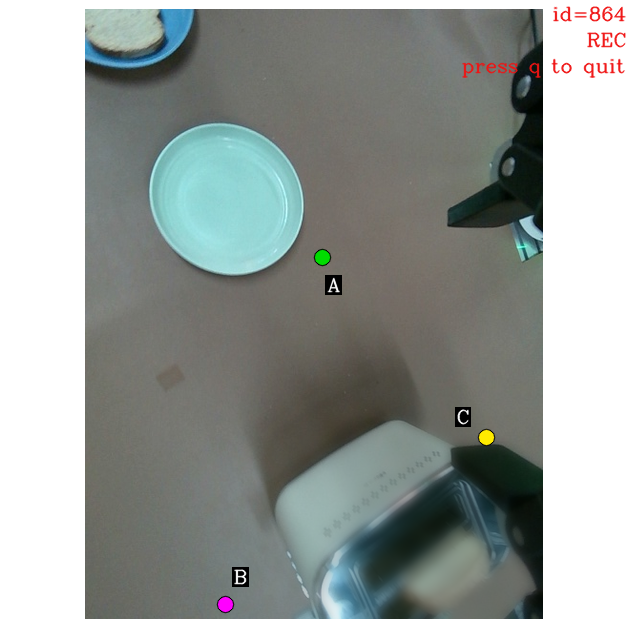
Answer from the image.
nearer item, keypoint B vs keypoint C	keypoint B
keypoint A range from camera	21.8 inches
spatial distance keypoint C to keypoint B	19.5 inches
